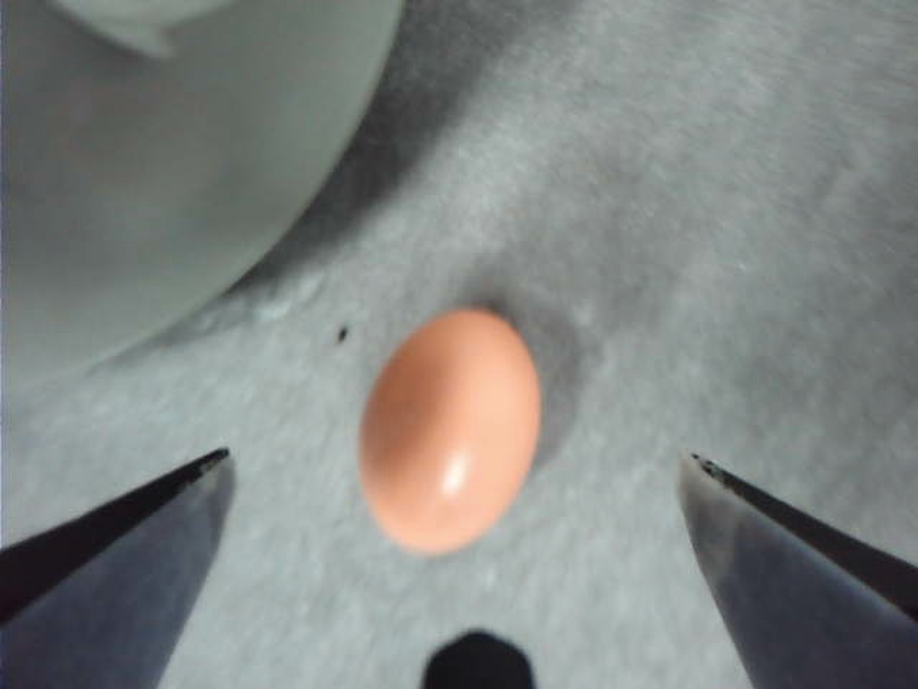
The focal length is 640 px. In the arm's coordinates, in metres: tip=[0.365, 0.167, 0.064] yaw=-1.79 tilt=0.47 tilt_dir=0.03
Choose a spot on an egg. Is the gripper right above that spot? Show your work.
Egg: at (452, 429)
Where the gripper would land: (476, 461)
Gap right in the picture ≈ -0.006 m
Gap up in the picture ≈ 0.007 m
Picture right, in the arm's axes = (cos(yaw), sin(yaw)) = (cos(-1.79), sin(-1.79)) = (-0.217, -0.976)
Picture up, in the arm's axes = (-sin(yaw), cos(yaw)) = (0.976, -0.217)
Move = gap right × picture right + gap up × picture up = -0.006 × (-0.217, -0.976) + 0.007 × (0.976, -0.217) = (0.008, 0.004) m
Target = tip + move = (0.365, 0.167) + (0.008, 0.004) = (0.373, 0.171) m
Distance to move = √(0.008² + 0.004²) = 0.009 m
Lined up (within 0.02 m)? 0.009 < 0.02, so yes
